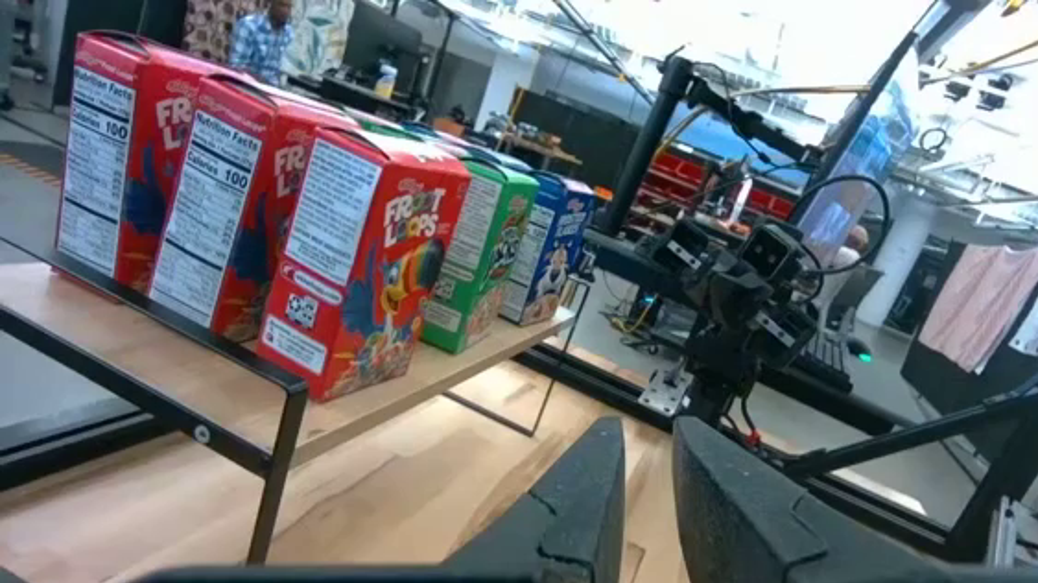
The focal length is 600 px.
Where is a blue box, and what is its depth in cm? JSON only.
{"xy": [563, 205], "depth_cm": 48.1}
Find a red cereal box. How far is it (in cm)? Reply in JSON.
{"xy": [137, 80], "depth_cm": 26.6}
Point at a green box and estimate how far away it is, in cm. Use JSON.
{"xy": [465, 303], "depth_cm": 38.6}
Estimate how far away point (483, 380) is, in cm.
73.6
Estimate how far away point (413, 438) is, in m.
0.566
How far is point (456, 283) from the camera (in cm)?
38.2
